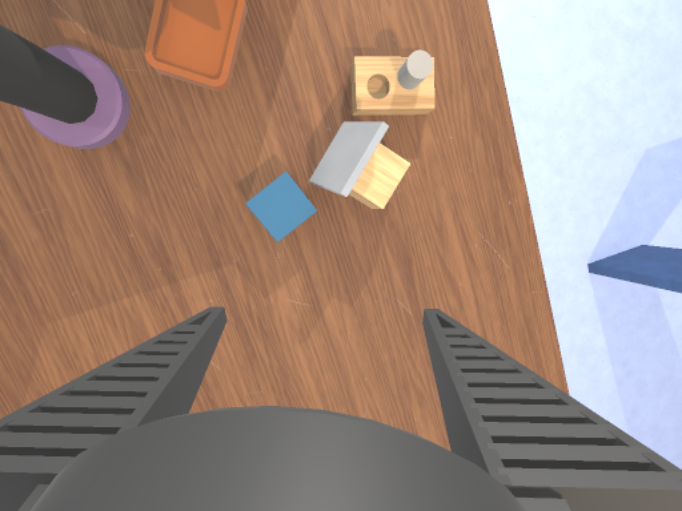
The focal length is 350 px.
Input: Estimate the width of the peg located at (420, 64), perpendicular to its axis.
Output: 2.6 cm
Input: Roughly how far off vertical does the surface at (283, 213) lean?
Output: 90 degrees
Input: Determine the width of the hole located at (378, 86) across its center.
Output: 2.4 cm
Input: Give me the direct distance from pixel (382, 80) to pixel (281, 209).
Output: 17.3 cm
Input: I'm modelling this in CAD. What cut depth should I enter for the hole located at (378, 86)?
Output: 1.3 cm
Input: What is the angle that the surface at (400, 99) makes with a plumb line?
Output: 90 degrees
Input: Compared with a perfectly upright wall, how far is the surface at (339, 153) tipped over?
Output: 23 degrees
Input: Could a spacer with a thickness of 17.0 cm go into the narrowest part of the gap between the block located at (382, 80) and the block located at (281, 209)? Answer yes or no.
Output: no
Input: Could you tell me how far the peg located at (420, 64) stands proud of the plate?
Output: 3.1 cm
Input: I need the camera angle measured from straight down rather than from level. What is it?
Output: 11 degrees
